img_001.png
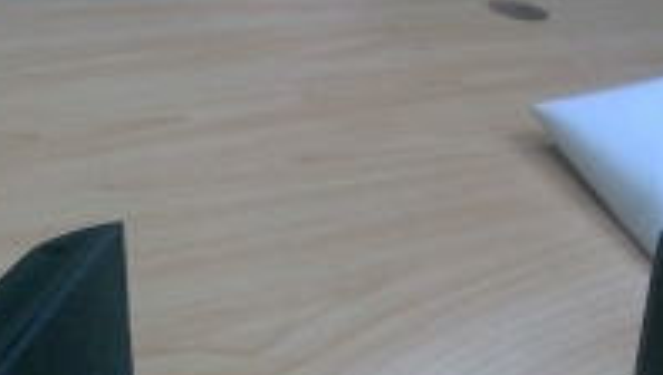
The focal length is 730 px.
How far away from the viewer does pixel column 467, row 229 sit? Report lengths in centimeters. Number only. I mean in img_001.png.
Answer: 31.1
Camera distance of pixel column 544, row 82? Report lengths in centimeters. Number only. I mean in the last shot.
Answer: 46.7
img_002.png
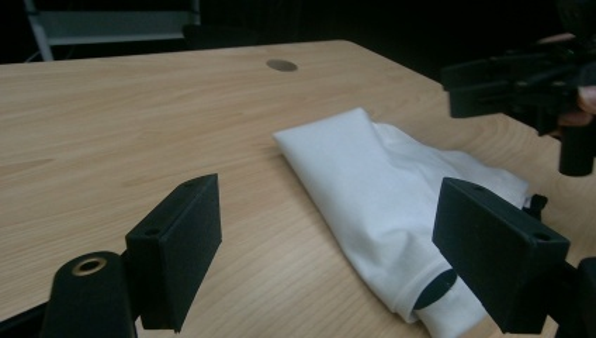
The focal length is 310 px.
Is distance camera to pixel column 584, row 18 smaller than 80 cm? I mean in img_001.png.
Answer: Yes
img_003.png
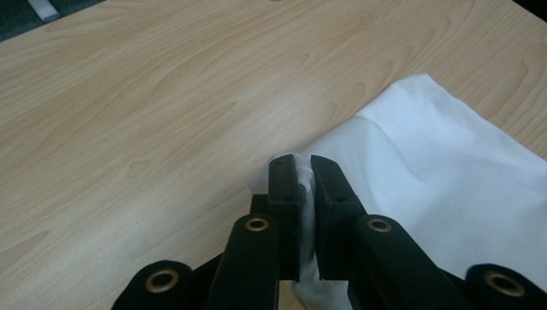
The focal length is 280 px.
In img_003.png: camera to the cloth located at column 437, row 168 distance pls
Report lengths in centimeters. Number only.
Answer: 24.8
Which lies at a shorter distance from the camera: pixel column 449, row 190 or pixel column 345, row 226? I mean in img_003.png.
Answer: pixel column 345, row 226
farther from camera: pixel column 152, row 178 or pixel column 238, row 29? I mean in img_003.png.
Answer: pixel column 238, row 29
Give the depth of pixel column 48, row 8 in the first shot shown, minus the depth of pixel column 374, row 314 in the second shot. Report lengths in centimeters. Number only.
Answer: 28.2
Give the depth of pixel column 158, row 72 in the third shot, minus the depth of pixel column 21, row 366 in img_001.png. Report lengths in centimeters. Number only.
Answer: 20.1
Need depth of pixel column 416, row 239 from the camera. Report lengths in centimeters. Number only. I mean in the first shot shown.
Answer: 30.0
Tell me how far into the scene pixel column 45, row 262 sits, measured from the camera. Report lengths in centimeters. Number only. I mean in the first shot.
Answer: 8.5
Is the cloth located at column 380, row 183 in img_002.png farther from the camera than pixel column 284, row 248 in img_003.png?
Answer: Yes
